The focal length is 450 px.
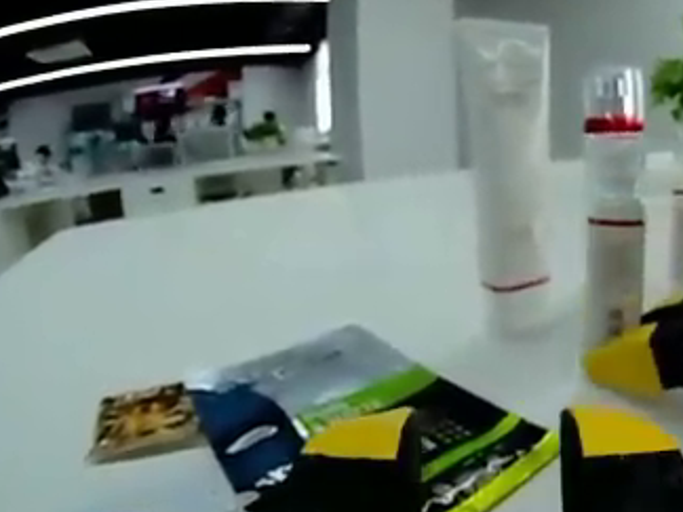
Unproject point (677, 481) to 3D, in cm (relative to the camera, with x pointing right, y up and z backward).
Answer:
(6.0, -4.7, -6.1)

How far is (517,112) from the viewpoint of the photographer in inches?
8.71

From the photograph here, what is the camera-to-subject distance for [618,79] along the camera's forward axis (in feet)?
0.817

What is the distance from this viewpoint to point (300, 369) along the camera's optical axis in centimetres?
24.7

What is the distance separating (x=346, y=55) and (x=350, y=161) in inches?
27.65

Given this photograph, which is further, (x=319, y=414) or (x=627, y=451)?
(x=319, y=414)

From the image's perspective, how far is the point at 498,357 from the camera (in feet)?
0.774

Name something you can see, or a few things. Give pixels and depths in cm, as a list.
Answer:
- tube (509, 171): 22.8 cm
- bottles (614, 226): 16.9 cm

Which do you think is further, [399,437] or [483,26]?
[483,26]

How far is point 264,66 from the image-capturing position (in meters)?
4.929

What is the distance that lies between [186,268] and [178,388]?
0.260 metres

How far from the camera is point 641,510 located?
0.057 metres

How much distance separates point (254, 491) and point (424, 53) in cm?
294.7

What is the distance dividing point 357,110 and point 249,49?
9.651ft

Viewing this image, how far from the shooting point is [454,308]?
12.13 inches

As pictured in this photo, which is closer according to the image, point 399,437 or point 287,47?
point 399,437

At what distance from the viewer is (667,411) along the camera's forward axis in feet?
0.500

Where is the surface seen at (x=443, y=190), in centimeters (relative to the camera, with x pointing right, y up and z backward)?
(19.6, 12.6, -84.1)
